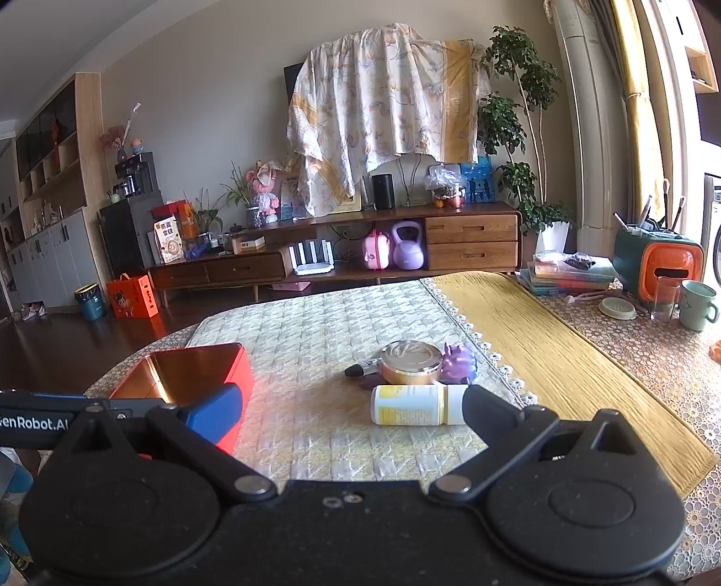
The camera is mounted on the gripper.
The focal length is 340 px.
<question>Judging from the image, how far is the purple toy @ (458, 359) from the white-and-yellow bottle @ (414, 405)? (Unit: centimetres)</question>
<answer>Roughly 9.0 centimeters.</answer>
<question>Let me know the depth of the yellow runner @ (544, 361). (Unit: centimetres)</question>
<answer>I'd say 43.0 centimeters.</answer>
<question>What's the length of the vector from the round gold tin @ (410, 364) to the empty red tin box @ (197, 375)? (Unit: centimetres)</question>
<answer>Approximately 33.3 centimeters.</answer>
